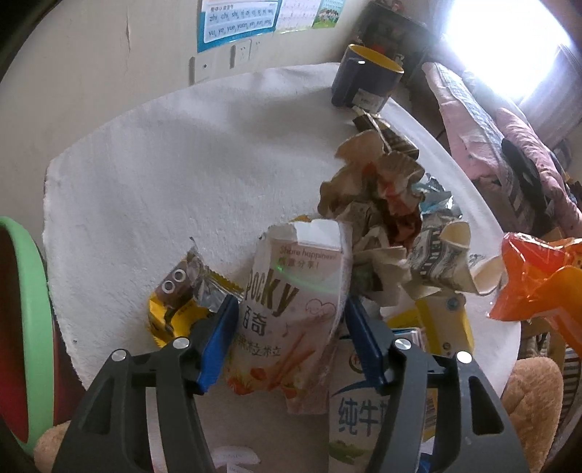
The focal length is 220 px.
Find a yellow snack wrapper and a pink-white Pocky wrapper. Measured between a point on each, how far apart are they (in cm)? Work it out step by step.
Yellow snack wrapper: pixel (181, 298), depth: about 10.2 cm
Pink-white Pocky wrapper: pixel (287, 309), depth: about 9.2 cm
Offset in the image plane: about 5.5 cm
Depth offset = 10.2 - 9.2 = 1.0 cm
Straight-line distance = sqrt(offset in the image plane^2 + depth offset^2) = sqrt(5.5^2 + 1.0^2) = 5.6 cm
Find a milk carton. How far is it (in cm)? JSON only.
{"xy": [359, 410], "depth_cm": 9.1}
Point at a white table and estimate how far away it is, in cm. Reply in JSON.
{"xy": [163, 181], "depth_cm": 15.8}
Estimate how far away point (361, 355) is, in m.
0.083
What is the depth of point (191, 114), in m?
0.194
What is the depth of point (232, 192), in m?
0.168
